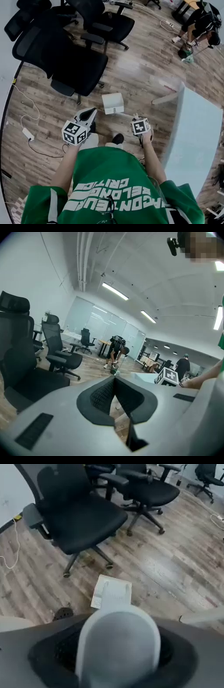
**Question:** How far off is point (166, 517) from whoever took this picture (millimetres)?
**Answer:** Approximately 1340 mm

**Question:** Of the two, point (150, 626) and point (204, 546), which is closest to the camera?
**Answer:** Point (150, 626)

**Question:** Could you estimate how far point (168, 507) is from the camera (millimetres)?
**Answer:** Approximately 1434 mm

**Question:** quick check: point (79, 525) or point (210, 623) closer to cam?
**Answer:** Point (79, 525)

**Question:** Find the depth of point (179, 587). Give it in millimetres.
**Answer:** Approximately 997 mm

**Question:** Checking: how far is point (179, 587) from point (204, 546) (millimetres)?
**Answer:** Approximately 706 mm

